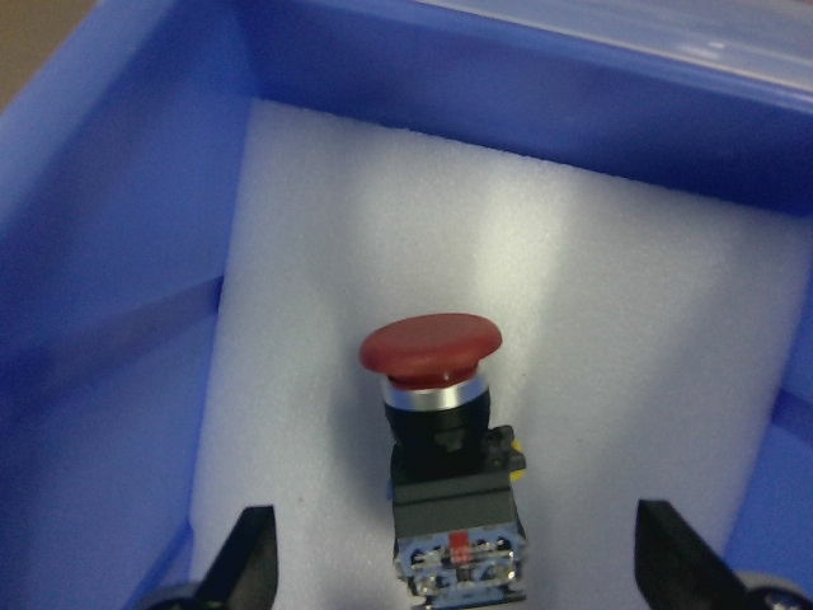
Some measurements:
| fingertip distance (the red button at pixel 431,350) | 4.7 centimeters |
